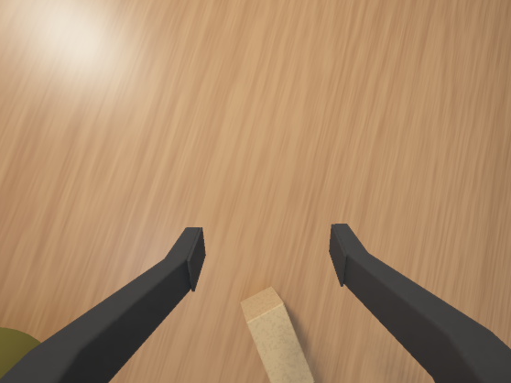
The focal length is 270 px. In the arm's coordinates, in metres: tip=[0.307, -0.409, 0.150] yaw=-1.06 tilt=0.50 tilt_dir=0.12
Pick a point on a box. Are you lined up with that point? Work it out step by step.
Box: pixel (277, 343)
Spot straight below the gripper: (233, 214)
Gap right in the picture ≈ 0.027 m
Gap up in the picture ≈ -0.089 m
Picture right, in the arm's axes = (cos(yaw), sin(yaw)) = (cos(-1.06), sin(-1.06)) = (0.489, -0.872)
Picture up, in the arm's axes = (-sin(yaw), cos(yaw)) = (0.872, 0.489)
Move = gap right × picture right + gap up × picture up = 0.027 × (0.489, -0.872) + (-0.089) × (0.872, 0.489) = (-0.064, -0.067) m
New position = tip + move = (0.307, -0.409) + (-0.064, -0.067) = (0.243, -0.476) m
Length of the move = √((-0.064)² + (-0.067)²) = 0.093 m
Lined up (within 0.02 m)? 0.093 ≥ 0.02, so no
